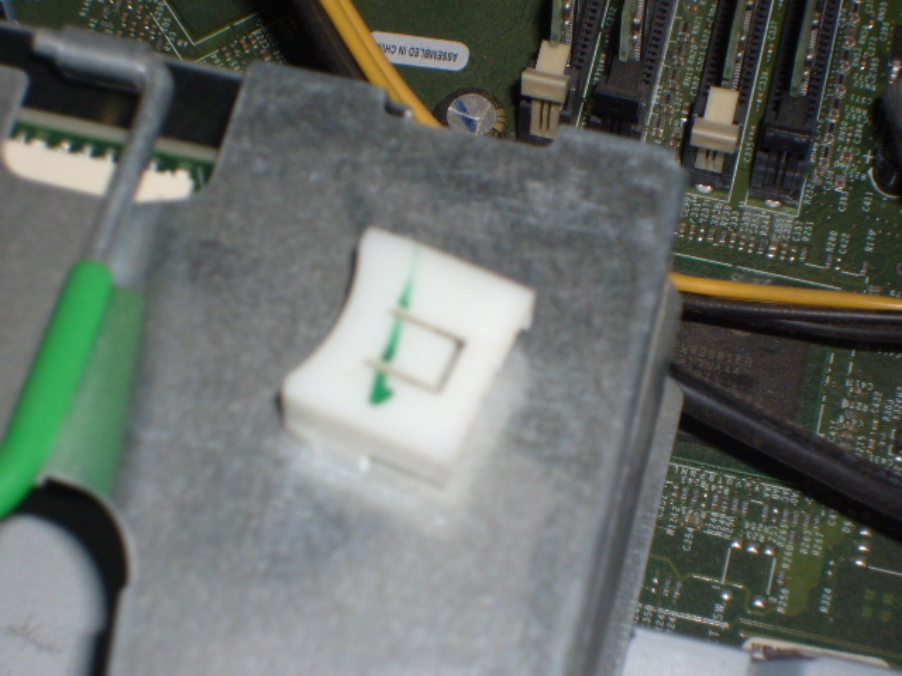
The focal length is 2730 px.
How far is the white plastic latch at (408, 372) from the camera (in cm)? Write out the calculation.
Edge pixels: (458, 258), (355, 452)
True size ≈ 2.3 cm
Size in the image = √((458 − 355)² + (452 − 258)²) = 220 px
Depth = focal length × true size / size in the image = 2730 × 2.3 / 220 = 28.5 cm
